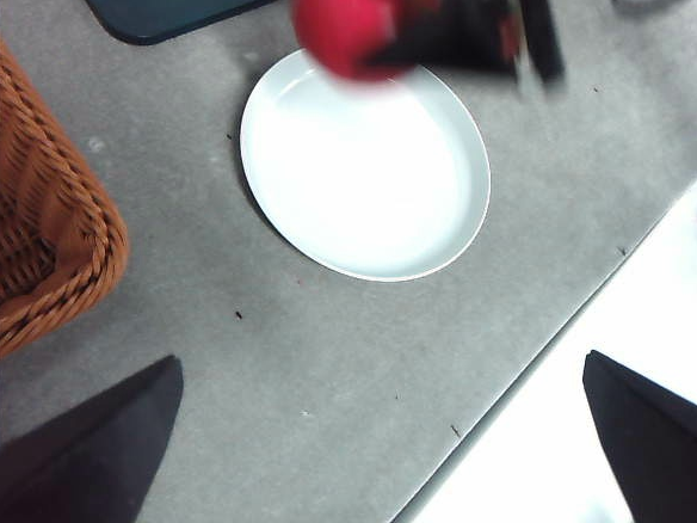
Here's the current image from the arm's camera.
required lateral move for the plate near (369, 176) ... Left.
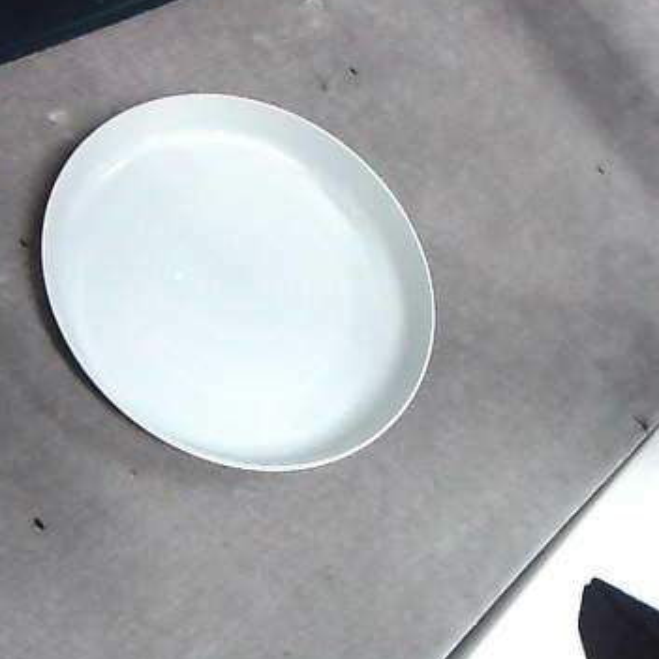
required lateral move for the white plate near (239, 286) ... Left.
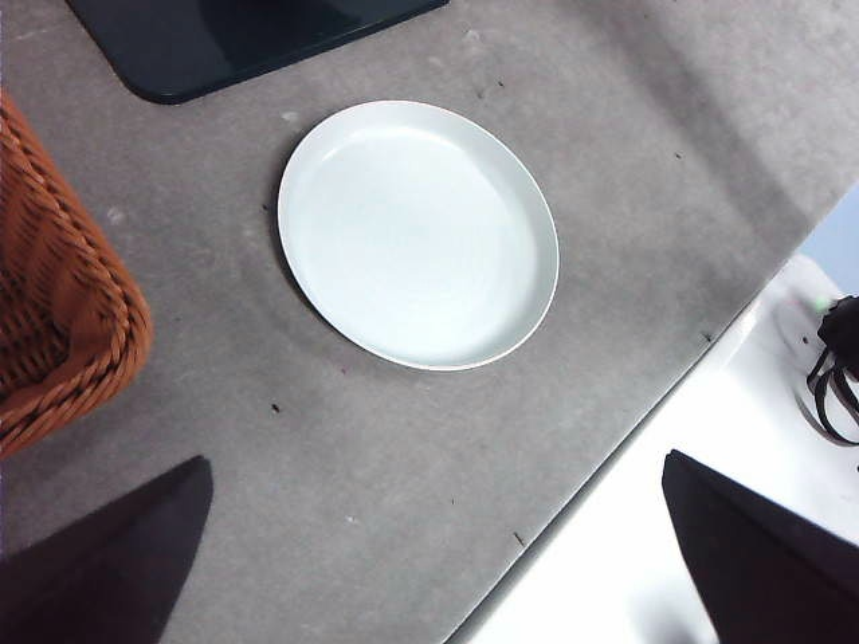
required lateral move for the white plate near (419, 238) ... Left.
